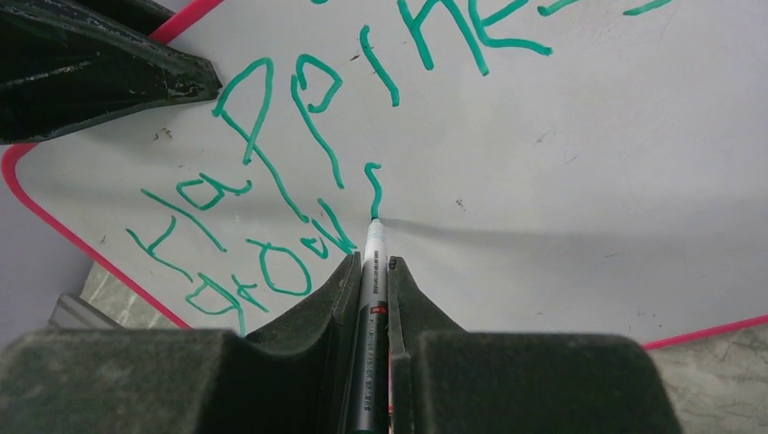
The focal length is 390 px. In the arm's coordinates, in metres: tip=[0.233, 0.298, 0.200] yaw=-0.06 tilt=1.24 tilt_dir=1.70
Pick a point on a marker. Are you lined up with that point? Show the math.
Marker: at (366, 400)
Going straight down, the gripper lands at: (451, 290)
Gap right in the picture ≈ 0.028 m, after correcting for the viewing angle (in raw pixels, the point is left of the landing spot)
Gap up in the picture ≈ -0.040 m
Picture right, in the arm's axes = (cos(yaw), sin(yaw)) = (cos(-0.06), sin(-0.06)) = (0.998, -0.060)
Picture up, in the arm's axes = (-sin(yaw), cos(yaw)) = (0.060, 0.998)
Move = gap right × picture right + gap up × picture up = 0.028 × (0.998, -0.060) + (-0.040) × (0.060, 0.998) = (0.026, -0.042) m
Target = tip + move = (0.233, 0.298) + (0.026, -0.042) = (0.259, 0.256) m
Distance to move = √(0.026² + (-0.042)²) = 0.049 m
Lined up (within 0.02 m)? 0.049 ≥ 0.02, so no
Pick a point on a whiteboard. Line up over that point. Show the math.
Whiteboard: at (571, 158)
Going straight down, the gripper lands at: (451, 290)
Gap right in the picture ≈ 0.071 m
Gap up in the picture ≈ 0.046 m
Picture right, in the arm's axes = (cos(yaw), sin(yaw)) = (cos(-0.06), sin(-0.06)) = (0.998, -0.060)
Picture up, in the arm's axes = (-sin(yaw), cos(yaw)) = (0.060, 0.998)
Move = gap right × picture right + gap up × picture up = 0.071 × (0.998, -0.060) + 0.046 × (0.060, 0.998) = (0.074, 0.042) m
Target = tip + move = (0.233, 0.298) + (0.074, 0.042) = (0.307, 0.340) m
Distance to move = √(0.074² + 0.042²) = 0.085 m
Lined up already (within 0.02 m)? 0.085 ≥ 0.02, so no
